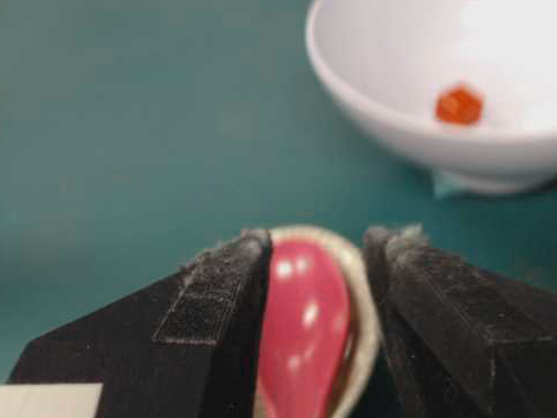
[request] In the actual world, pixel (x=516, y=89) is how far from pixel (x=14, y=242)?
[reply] As the crow flies, pixel (x=516, y=89) to pixel (x=14, y=242) is 9.3 in.
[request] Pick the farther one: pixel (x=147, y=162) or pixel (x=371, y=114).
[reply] Of pixel (x=147, y=162) and pixel (x=371, y=114), the more remote from the camera is pixel (x=147, y=162).
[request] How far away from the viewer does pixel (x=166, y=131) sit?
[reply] The camera sees pixel (x=166, y=131) at a depth of 14.6 in.
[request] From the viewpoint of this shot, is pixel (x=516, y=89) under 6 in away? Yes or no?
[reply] No
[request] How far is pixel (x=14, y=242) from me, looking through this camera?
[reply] Judging by eye, pixel (x=14, y=242) is 13.1 in from the camera.
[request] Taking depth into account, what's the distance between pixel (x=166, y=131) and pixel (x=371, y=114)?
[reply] A string stretched from pixel (x=166, y=131) to pixel (x=371, y=114) would measure 5.8 in.
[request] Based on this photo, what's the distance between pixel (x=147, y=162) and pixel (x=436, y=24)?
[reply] Pixel (x=436, y=24) lies at a distance from pixel (x=147, y=162) of about 5.9 in.
